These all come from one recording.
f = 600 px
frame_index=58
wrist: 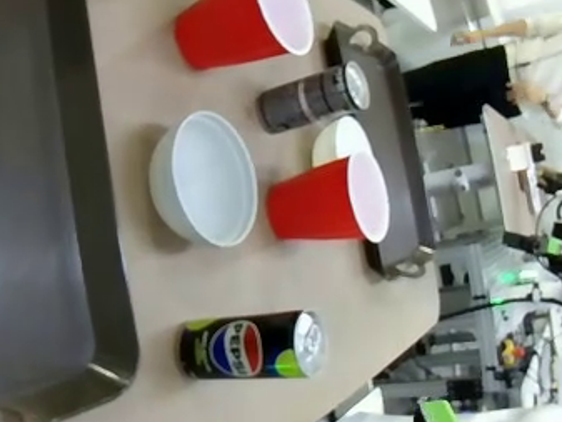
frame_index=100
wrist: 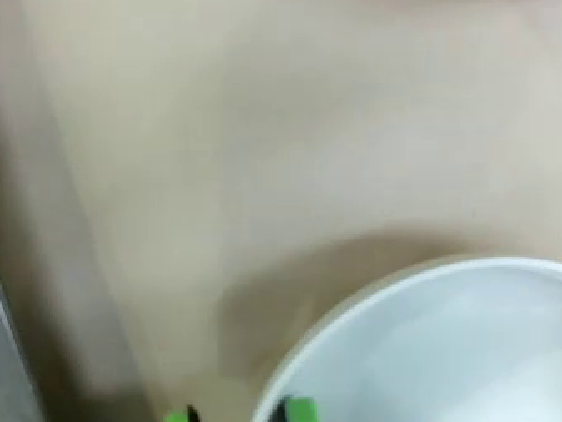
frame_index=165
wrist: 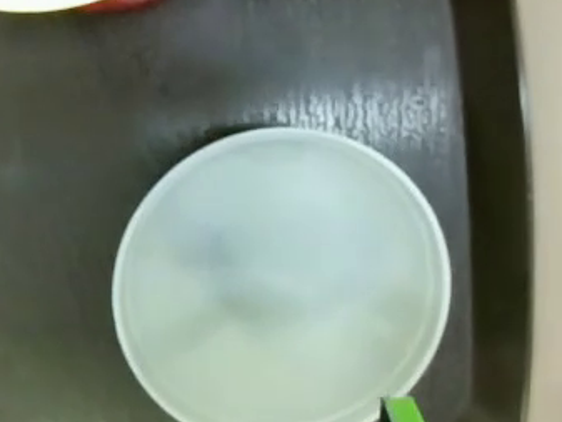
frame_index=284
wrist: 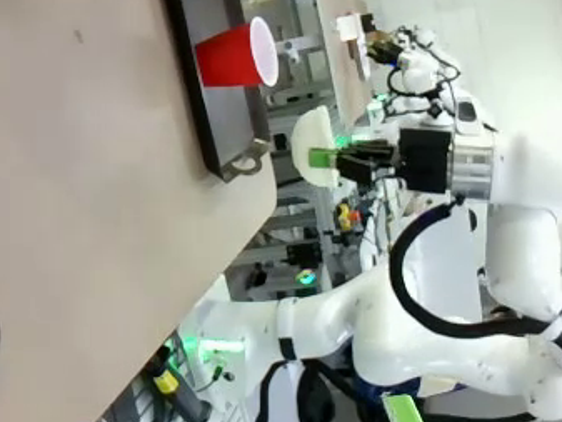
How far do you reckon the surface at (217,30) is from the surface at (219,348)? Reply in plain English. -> 601 mm or so.
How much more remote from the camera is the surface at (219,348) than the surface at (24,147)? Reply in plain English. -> The surface at (219,348) is farther by 608 mm.
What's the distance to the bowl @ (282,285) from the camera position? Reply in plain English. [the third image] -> 248 mm or so.
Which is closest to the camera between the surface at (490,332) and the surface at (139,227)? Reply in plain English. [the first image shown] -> The surface at (139,227) is closer.
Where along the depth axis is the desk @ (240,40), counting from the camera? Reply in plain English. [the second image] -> It's roughly 159 mm from the lens.
